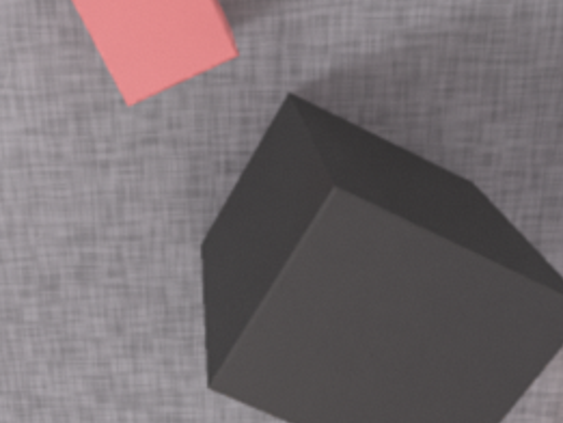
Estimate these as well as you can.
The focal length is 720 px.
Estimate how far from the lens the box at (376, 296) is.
It's about 18.3 cm away.
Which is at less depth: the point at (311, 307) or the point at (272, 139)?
It's the point at (311, 307).
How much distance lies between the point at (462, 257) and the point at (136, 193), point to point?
About 11.4 cm, straight-line.
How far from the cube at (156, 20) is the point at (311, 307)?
Approximately 8.4 cm.
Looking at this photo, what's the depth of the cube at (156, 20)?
Approximately 18.8 cm.
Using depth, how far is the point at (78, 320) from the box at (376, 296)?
roughly 13.0 cm
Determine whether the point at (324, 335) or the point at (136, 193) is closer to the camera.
the point at (324, 335)
